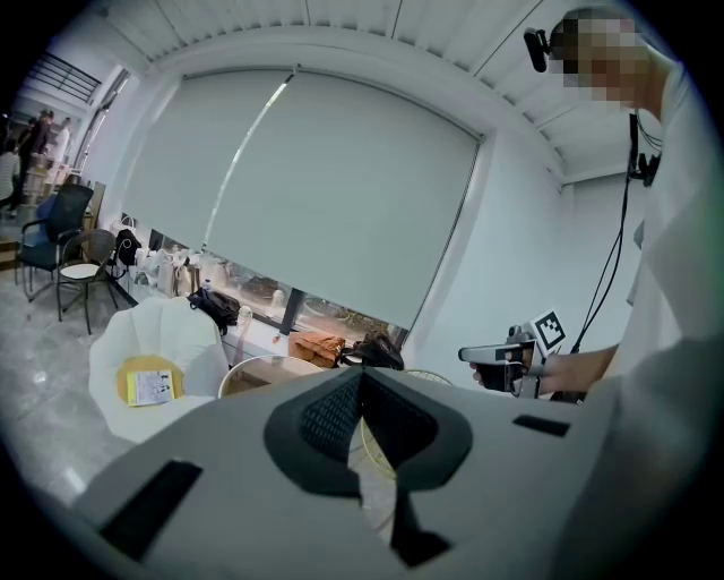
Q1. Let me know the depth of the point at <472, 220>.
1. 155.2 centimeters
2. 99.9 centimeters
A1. 2

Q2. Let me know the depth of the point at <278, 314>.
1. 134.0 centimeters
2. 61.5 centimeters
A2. 1

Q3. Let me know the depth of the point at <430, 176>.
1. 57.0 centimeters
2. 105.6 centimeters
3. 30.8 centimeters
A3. 2

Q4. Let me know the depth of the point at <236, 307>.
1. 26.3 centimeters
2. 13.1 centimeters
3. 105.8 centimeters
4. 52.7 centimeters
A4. 3

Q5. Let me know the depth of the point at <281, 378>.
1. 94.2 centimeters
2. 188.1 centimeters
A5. 1

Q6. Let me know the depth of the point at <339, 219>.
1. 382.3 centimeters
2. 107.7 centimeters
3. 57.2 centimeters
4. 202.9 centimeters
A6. 2

